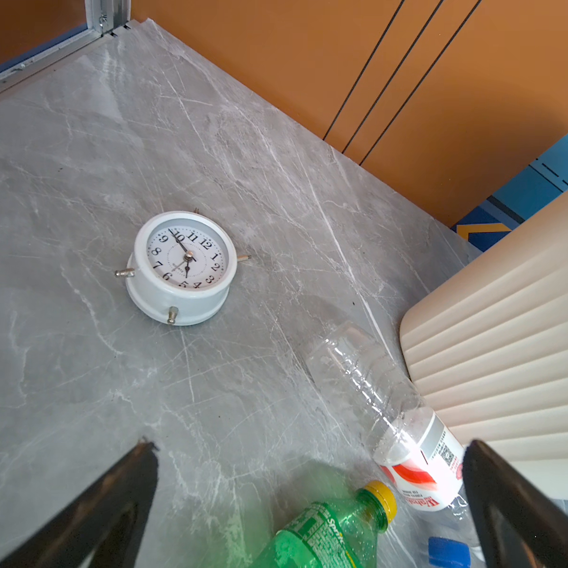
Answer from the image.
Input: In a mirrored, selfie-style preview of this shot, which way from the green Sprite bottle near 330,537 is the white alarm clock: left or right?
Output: Right
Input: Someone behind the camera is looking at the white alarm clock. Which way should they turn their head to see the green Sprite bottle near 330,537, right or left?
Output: Right
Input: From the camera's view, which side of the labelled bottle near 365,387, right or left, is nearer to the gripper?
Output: Left
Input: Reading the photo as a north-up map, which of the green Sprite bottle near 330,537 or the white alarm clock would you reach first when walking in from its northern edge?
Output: The white alarm clock
